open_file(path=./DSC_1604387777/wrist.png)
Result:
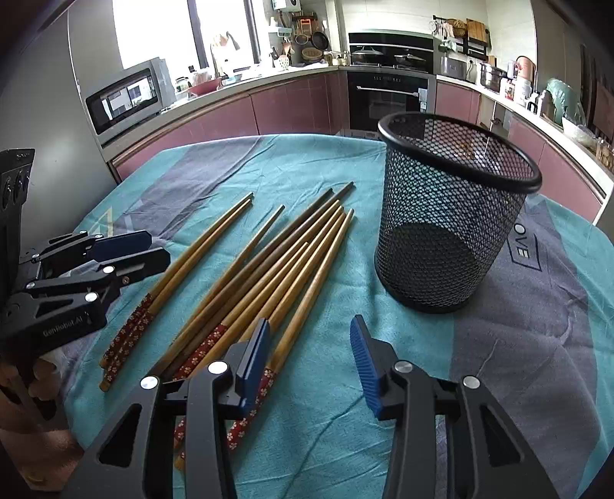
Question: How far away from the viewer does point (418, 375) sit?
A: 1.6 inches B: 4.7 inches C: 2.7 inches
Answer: C

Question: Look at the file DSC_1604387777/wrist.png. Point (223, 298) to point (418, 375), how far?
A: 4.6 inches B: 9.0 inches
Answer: A

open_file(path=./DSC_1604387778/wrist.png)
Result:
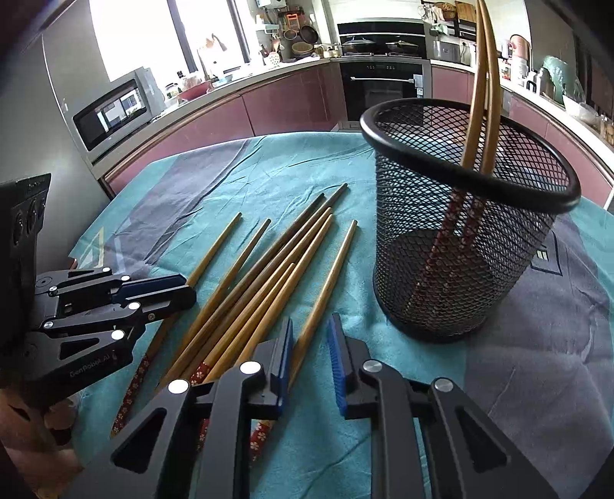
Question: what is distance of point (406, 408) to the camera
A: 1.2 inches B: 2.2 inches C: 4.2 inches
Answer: B

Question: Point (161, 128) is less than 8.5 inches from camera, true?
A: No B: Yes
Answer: A

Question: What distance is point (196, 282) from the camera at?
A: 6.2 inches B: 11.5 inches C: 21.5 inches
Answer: A

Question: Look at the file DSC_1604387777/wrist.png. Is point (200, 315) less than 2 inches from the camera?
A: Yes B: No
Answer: B

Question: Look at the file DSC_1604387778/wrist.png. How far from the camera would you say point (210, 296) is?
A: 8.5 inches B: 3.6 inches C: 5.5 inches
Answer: C

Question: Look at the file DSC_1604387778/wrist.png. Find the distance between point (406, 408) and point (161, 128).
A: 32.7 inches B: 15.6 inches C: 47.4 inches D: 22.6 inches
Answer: A

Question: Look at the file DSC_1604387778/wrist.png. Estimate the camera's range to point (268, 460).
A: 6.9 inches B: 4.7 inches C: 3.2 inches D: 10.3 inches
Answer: C

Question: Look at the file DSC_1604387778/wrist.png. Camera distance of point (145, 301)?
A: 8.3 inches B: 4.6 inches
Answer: B

